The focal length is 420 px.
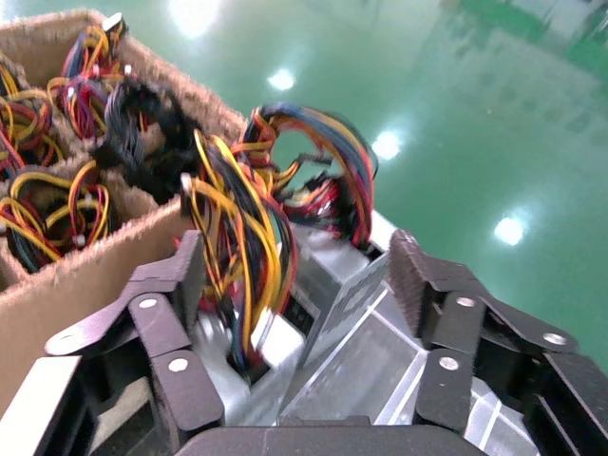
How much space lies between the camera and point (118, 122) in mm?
299

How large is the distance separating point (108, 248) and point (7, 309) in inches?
2.41

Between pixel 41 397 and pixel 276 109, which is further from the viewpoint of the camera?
pixel 276 109

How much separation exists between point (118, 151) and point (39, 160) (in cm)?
11.6

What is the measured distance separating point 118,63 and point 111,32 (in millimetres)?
27

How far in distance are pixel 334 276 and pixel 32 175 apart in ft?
0.74

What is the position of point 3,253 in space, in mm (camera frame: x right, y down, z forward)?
(-184, 15, 237)

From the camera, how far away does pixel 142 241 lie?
259mm

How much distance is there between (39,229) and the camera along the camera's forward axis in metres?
0.27

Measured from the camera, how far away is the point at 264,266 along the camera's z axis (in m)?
0.20

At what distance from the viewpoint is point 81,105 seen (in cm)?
32.0

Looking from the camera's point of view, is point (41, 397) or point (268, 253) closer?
point (41, 397)

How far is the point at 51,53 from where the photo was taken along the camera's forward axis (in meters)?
0.39

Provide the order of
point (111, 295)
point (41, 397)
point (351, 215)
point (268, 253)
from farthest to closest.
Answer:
point (351, 215) > point (111, 295) > point (268, 253) > point (41, 397)

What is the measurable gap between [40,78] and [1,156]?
0.17 m

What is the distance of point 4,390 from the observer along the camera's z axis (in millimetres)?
229

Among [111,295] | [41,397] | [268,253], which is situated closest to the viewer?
[41,397]

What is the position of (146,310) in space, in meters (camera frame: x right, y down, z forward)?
(-0.040, 0.021, 0.102)

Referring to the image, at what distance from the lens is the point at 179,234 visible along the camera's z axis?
285 mm

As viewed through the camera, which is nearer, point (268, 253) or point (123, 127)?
point (268, 253)

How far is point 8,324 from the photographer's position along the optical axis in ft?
0.68

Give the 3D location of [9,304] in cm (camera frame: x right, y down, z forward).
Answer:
(-15.5, 4.0, 20.3)

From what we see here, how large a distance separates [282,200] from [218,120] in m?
0.10
